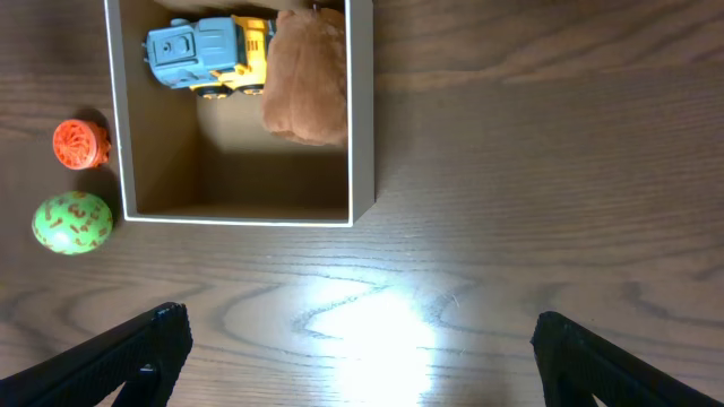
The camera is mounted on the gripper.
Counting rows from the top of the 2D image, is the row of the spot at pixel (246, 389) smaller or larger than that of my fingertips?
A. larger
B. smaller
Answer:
A. larger
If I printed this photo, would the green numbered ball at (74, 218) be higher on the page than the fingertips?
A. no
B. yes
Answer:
B. yes
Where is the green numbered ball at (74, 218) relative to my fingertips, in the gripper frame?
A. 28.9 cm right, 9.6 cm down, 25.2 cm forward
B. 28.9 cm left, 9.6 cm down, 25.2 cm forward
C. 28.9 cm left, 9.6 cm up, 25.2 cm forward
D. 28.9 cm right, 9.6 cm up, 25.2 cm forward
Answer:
B. 28.9 cm left, 9.6 cm down, 25.2 cm forward
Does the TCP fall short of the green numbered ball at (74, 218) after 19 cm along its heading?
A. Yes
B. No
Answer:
A. Yes
